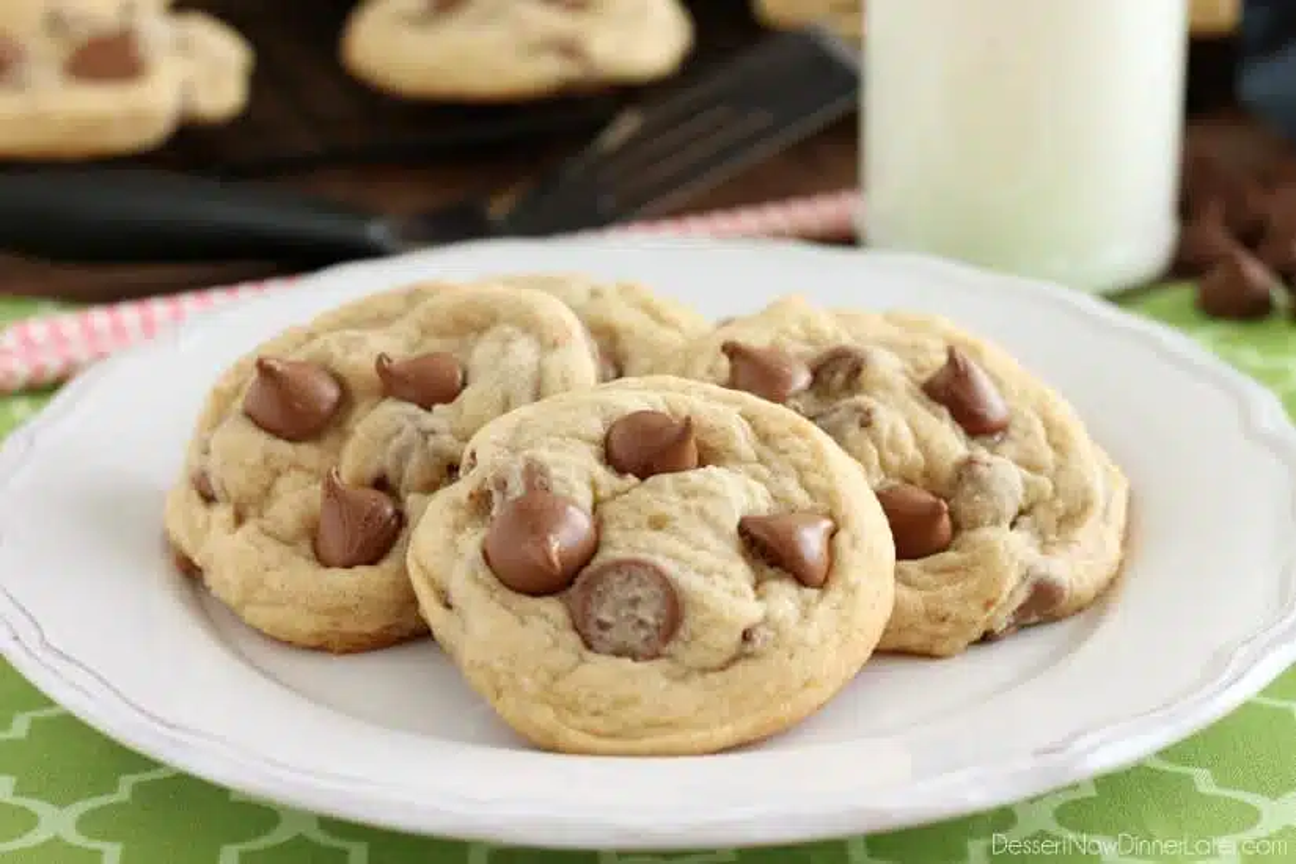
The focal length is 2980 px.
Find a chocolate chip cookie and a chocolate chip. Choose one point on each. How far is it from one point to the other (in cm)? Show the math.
Chocolate chip cookie: at (654, 566), depth: about 41.6 cm
Chocolate chip: at (539, 542), depth: about 41.6 cm
Gap in the image plane: about 1.6 cm
Depth gap = 41.6 - 41.6 = 0.0 cm
Distance = sqrt(gap in the image plane^2 + depth gap^2) = sqrt(1.6^2 + 0.0^2) = 1.6 cm
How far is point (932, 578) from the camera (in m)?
0.45
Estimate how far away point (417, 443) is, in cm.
45.9
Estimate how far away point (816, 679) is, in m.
0.42
